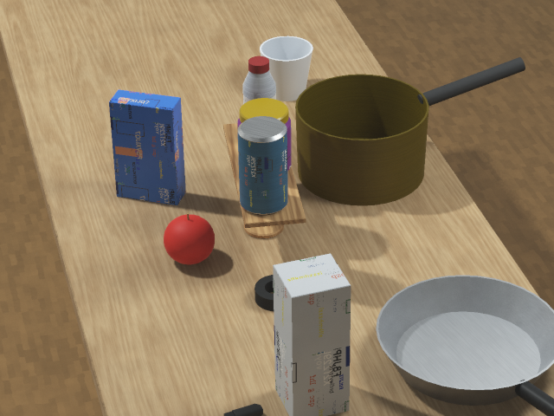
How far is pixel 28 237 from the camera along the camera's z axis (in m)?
3.881

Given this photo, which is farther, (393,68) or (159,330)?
(393,68)

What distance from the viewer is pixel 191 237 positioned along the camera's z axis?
2209 millimetres

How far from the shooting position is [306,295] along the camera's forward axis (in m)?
1.862

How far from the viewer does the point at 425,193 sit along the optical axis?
239.5 cm

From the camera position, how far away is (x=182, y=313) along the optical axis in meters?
2.155

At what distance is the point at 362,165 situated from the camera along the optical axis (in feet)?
7.641

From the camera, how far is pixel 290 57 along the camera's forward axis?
266.5 cm

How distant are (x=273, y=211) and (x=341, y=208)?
226 mm

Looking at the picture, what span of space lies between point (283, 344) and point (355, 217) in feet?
1.476

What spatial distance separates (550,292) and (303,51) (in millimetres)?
1257

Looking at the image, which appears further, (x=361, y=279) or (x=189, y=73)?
(x=189, y=73)

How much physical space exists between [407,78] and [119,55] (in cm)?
186.1

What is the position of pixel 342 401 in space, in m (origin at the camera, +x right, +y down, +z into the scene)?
(0.081, 0.239, 1.970)

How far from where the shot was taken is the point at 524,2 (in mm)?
4922

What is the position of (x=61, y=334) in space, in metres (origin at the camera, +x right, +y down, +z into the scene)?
(-0.480, 0.283, 3.557)

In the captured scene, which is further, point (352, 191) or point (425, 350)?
point (352, 191)
